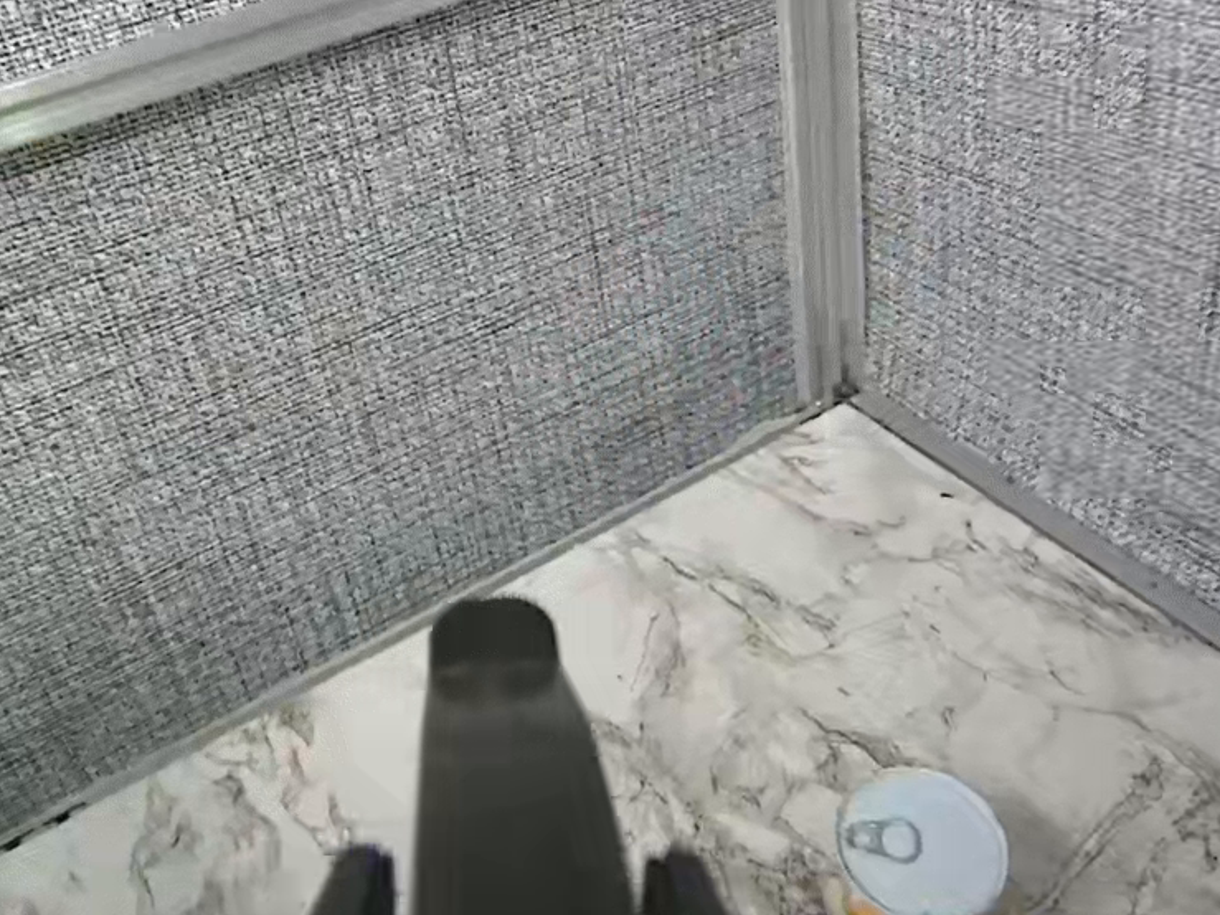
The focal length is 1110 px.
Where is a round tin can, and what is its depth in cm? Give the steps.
Position in the image: (922, 839)
Endpoints: (845, 896), (1006, 880)
Size in pixels = √((1006 - 845)² + (896 - 880)²) = 162 px
Actual size ≈ 6.9 cm
Depth = focal length × actual size / size in pixels = 1110 × 6.9 / 162 = 47.3 cm
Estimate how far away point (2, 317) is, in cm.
63.4
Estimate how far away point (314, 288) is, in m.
0.72
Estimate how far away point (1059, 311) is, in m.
0.71
